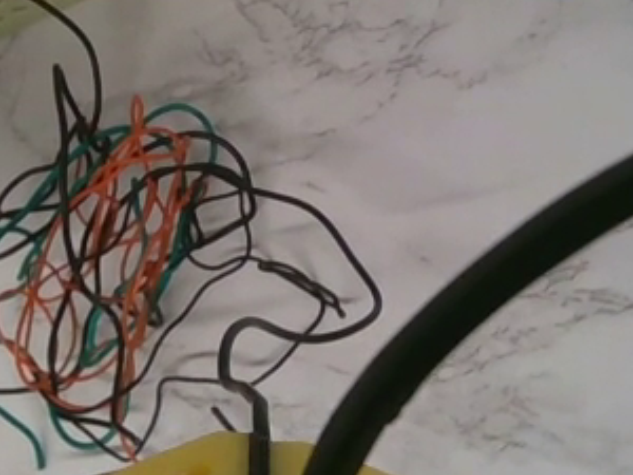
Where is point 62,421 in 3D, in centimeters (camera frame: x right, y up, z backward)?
(-11.7, -8.4, -38.2)

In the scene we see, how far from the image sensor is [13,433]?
0.395 metres

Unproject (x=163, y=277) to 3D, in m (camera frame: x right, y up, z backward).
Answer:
(-0.064, -0.016, -0.344)

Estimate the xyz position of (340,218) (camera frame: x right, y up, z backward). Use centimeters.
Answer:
(0.9, 0.8, -32.1)

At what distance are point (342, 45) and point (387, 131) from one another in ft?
0.127

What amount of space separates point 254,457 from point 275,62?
26.4cm

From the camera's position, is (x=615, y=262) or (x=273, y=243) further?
(x=273, y=243)

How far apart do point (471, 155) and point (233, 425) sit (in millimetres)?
144

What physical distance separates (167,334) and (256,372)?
0.045m

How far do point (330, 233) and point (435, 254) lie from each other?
0.138ft

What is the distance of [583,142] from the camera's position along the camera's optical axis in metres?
0.282

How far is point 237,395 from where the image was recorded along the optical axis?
341 mm

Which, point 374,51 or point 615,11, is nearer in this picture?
point 615,11

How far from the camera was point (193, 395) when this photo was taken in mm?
350

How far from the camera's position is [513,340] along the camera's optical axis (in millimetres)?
293

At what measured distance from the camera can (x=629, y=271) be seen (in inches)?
10.91

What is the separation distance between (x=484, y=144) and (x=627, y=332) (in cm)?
7.7

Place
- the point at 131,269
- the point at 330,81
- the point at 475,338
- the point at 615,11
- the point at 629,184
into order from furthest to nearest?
the point at 131,269 > the point at 330,81 > the point at 475,338 > the point at 615,11 > the point at 629,184

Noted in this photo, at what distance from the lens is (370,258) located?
0.316m

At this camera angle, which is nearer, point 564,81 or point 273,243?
point 564,81

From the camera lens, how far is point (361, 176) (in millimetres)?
316

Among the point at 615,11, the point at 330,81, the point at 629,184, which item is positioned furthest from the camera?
the point at 330,81

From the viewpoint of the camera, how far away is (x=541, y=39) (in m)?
0.287
